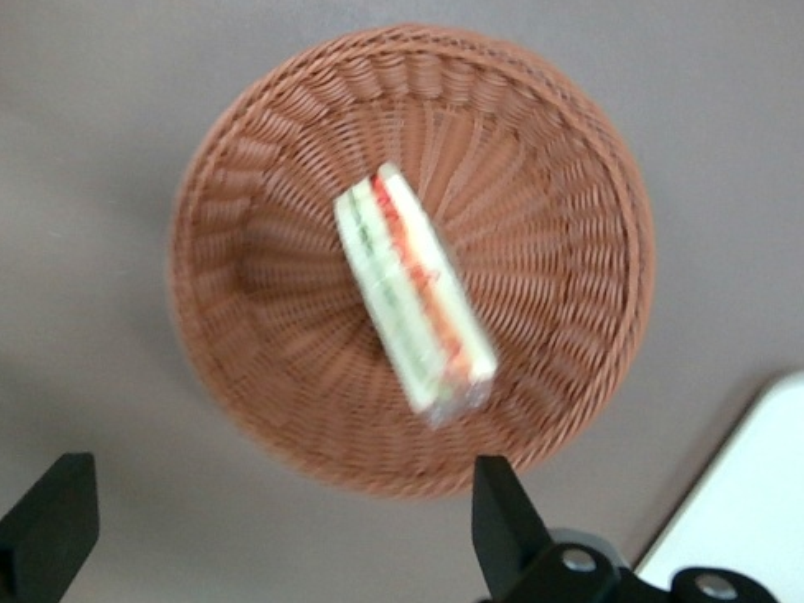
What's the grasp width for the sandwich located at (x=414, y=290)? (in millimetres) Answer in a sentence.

The width across the sandwich located at (x=414, y=290) works out to 52 mm.

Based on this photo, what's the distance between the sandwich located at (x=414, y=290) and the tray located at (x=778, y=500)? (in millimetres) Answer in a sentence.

The sandwich located at (x=414, y=290) and the tray located at (x=778, y=500) are 334 mm apart.

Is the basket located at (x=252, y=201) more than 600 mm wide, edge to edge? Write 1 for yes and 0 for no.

0

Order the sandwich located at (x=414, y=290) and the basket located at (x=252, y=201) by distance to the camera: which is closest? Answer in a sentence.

Looking at the sandwich located at (x=414, y=290) and the basket located at (x=252, y=201), what sits nearer the lens is the sandwich.

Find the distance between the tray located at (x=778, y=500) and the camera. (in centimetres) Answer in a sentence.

In camera coordinates, the tray located at (x=778, y=500) has a depth of 45.5 cm.

